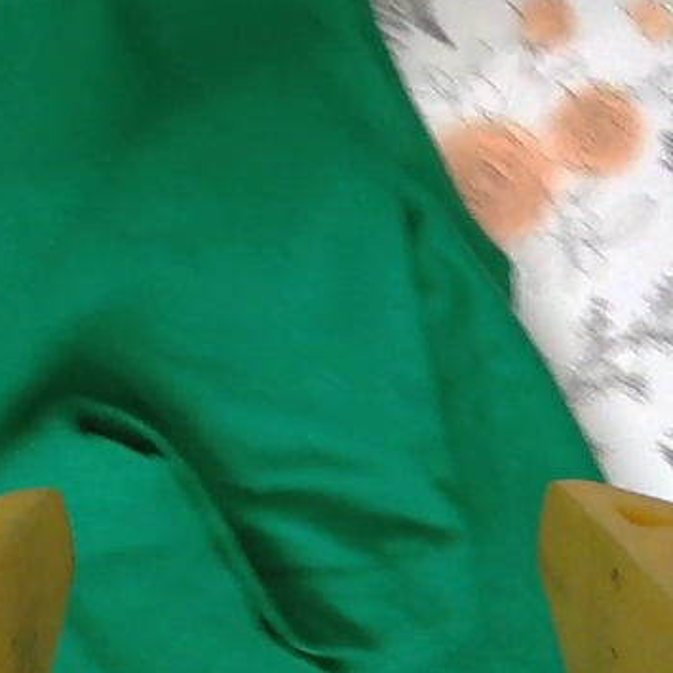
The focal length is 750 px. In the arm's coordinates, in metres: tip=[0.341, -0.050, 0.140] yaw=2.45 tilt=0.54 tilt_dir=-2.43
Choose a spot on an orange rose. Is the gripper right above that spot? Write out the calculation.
Orange rose: at (502, 170)
Going straight down, the gripper lands at: (260, 407)
Offset right in the image: about 0.077 m
Offset up in the image: about 0.069 m
Image right, in the arm's axes = (cos(yaw), sin(yaw)) = (cos(2.45), sin(2.45)) = (-0.770, 0.638)
Image up, in the arm's axes = (-sin(yaw), cos(yaw)) = (-0.638, -0.770)
Move = offset right * image right + offset up * image up = 0.077 * (-0.770, 0.638) + 0.069 * (-0.638, -0.770) = (-0.103, -0.004) m
Goal = tip + move = (0.341, -0.050) + (-0.103, -0.004) = (0.238, -0.054) m
Length of the move = sqrt((-0.103)^2 + (-0.004)^2) = 0.103 m
Lined up (within 0.02 m)? 0.103 >= 0.02, so no
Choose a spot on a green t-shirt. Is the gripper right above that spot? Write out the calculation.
Green t-shirt: at (134, 248)
Going straight down, the gripper lands at: (260, 407)
Offset right in the image: about -0.035 m
Offset up in the image: about 0.044 m
Image right, in the arm's axes = (cos(yaw), sin(yaw)) = (cos(2.45), sin(2.45)) = (-0.770, 0.638)
Image up, in the arm's axes = (-sin(yaw), cos(yaw)) = (-0.638, -0.770)
Move = offset right * image right + offset up * image up = -0.035 * (-0.770, 0.638) + 0.044 * (-0.638, -0.770) = (-0.001, -0.056) m
Goal = tip + move = (0.341, -0.050) + (-0.001, -0.056) = (0.340, -0.106) m
Length of the move = sqrt((-0.001)^2 + (-0.056)^2) = 0.056 m
Lined up (within 0.02 m)? 0.056 >= 0.02, so no
